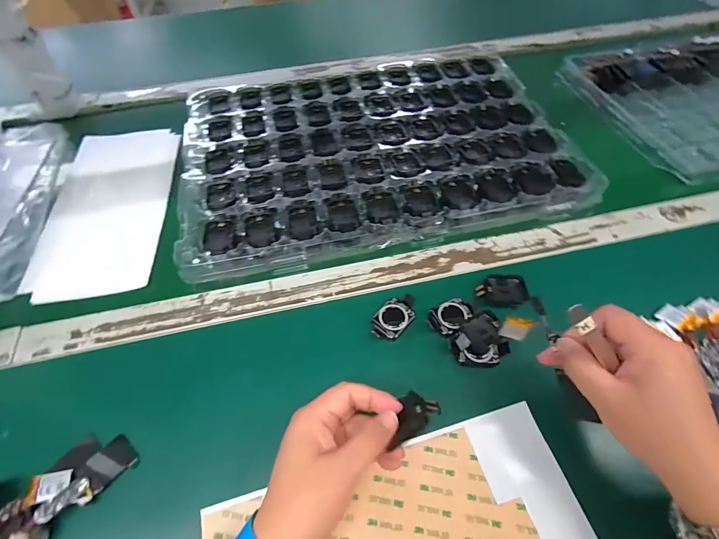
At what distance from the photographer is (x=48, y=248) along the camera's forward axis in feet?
1.448

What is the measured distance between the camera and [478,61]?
0.591 meters

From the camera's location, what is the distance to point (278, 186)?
1.441 feet

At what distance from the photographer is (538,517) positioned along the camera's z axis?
27.6cm

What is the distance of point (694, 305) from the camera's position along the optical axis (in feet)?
1.184

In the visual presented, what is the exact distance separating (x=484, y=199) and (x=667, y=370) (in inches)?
9.84

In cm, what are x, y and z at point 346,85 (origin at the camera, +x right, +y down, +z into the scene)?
(-2.0, -28.5, 55.6)

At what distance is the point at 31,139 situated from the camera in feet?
1.719

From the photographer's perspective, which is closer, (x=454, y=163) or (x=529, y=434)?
(x=529, y=434)

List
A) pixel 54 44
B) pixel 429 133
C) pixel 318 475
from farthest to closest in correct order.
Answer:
pixel 54 44
pixel 429 133
pixel 318 475

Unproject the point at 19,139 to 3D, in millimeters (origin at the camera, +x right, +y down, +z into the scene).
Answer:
(-485, -185, 514)

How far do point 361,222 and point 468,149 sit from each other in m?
0.184

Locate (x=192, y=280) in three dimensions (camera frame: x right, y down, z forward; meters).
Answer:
(-0.182, 0.012, 0.392)

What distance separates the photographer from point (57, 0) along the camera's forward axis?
1.108m

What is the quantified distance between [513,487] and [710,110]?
0.653m

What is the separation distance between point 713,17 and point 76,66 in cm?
232.2

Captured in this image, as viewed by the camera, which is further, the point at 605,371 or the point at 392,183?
the point at 392,183

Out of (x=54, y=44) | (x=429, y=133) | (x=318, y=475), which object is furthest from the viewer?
(x=54, y=44)

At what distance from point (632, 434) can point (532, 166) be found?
32.5cm

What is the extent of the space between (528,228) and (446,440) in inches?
10.34

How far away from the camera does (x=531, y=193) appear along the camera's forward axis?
43.3 centimetres

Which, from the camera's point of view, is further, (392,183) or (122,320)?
(392,183)

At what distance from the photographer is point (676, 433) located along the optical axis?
212 mm
